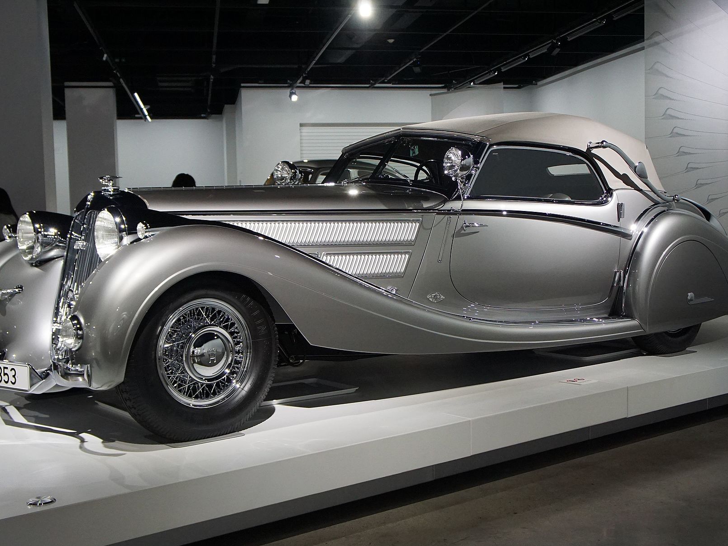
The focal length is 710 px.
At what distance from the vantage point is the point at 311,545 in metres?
2.55

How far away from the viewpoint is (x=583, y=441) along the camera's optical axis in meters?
3.68

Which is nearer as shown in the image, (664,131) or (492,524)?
(492,524)

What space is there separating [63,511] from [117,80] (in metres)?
13.3

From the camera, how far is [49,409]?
3.14 metres

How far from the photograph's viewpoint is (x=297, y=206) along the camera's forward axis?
3202 millimetres

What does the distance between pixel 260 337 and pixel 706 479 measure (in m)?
2.07

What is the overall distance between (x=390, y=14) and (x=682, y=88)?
5284 millimetres

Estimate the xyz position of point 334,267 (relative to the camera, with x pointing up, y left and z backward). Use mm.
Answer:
(24, 126, -2998)

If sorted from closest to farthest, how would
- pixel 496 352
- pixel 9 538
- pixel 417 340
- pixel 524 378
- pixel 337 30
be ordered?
pixel 9 538, pixel 417 340, pixel 524 378, pixel 496 352, pixel 337 30

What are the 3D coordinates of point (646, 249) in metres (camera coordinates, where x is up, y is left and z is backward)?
(0.13, -1.58, -3.98)

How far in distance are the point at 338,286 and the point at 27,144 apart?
5535 mm

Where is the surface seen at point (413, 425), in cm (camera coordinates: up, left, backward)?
(-60, -19, -277)

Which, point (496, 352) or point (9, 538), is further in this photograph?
point (496, 352)

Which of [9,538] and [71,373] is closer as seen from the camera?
[9,538]

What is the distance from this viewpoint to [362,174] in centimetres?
430

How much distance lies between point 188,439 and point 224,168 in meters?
16.2

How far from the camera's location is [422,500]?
2958 mm

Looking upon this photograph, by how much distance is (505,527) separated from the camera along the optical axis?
8.85 feet

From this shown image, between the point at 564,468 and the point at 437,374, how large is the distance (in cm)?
84

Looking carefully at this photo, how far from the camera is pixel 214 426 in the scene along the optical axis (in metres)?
2.66

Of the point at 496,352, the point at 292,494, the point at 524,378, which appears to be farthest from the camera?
the point at 496,352

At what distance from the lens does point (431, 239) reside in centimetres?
345
